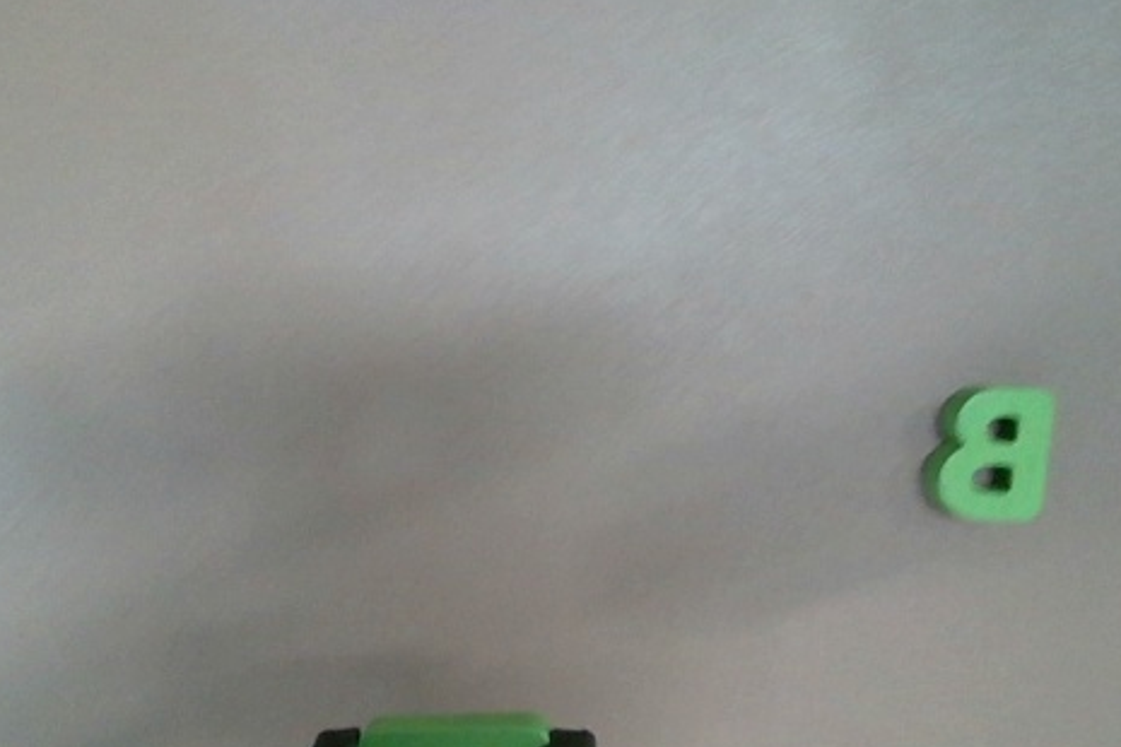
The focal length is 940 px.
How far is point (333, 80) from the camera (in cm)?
20.8
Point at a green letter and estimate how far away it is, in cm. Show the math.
Pixel: (984, 475)
Endpoints: (981, 518), (994, 388)
Apparent span = √((994 - 981)² + (518 - 388)²) = 131 px
Real span ≈ 3.0 cm
Depth = focal length · real span / apparent span = 940 · 3.0 / 131 = 21.5 cm
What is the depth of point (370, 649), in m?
0.23
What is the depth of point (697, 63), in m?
0.21
